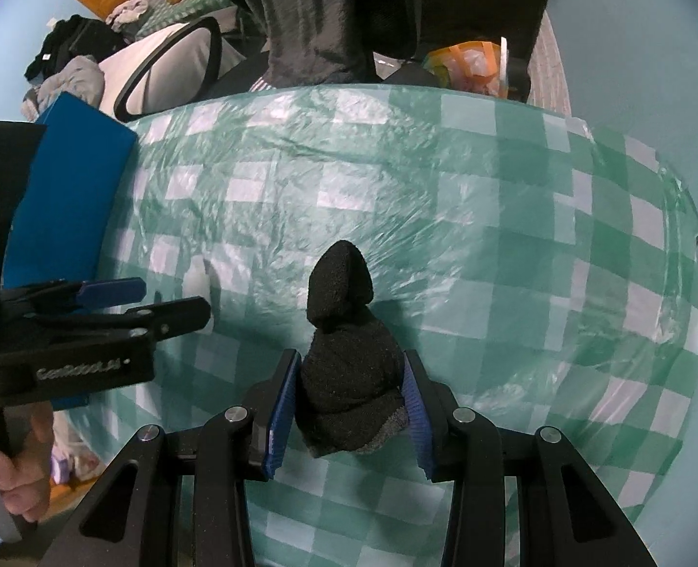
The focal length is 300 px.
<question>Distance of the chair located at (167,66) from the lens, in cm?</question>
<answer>approx. 70.7 centimeters</answer>
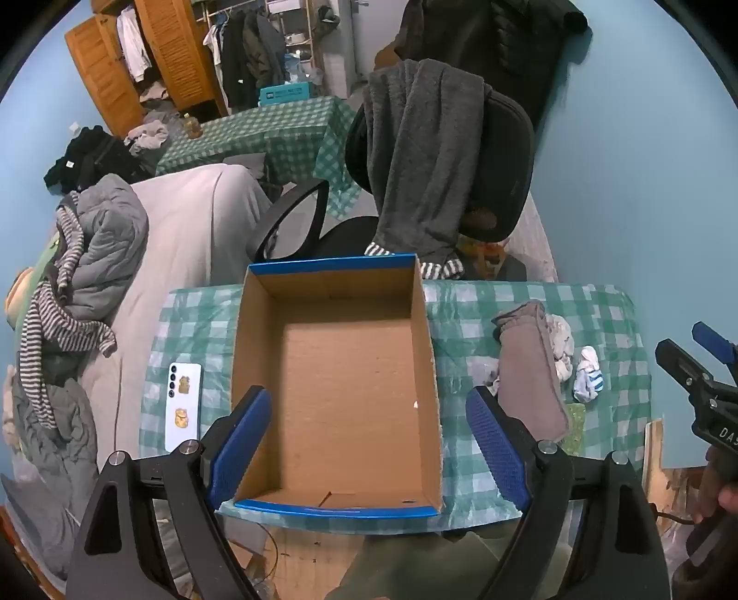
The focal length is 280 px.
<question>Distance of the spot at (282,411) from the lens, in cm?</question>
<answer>approx. 38.5 centimeters</answer>
